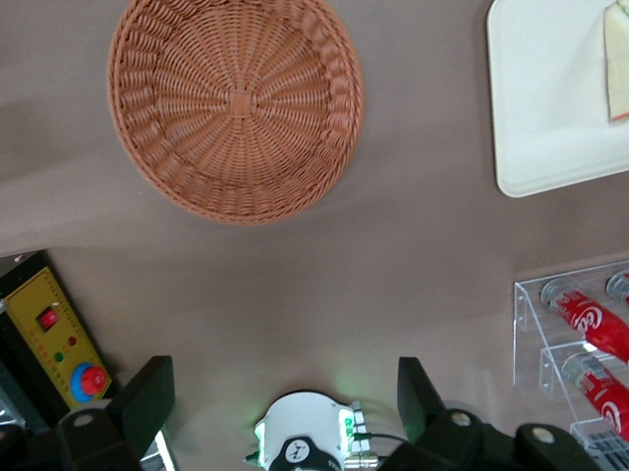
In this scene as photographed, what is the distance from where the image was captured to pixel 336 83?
0.454m

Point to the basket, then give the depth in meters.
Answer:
(237, 103), 0.473 meters

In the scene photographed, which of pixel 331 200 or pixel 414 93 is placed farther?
pixel 331 200

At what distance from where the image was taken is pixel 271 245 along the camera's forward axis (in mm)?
574

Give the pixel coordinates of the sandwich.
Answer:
[618,59]

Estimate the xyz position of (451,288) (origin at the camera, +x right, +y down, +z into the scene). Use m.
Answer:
(0.218, 0.078, 0.616)

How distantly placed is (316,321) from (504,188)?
1.152ft

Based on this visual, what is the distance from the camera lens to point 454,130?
20.16 inches

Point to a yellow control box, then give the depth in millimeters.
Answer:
(54, 339), 541 millimeters

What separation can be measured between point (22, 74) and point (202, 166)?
238 mm

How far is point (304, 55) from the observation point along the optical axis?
1.492 ft

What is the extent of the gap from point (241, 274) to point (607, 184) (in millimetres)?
559

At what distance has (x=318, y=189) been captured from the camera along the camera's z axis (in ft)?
1.586

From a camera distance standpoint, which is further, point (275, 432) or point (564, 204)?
point (275, 432)

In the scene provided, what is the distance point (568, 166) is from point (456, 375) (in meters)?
0.399

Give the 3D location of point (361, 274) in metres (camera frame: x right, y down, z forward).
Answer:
(0.069, 0.053, 0.599)

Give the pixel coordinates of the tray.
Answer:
[550, 98]

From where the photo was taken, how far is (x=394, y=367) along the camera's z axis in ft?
2.232

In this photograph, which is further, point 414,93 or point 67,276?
point 67,276

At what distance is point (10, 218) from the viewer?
0.541m

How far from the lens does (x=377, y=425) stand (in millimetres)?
740
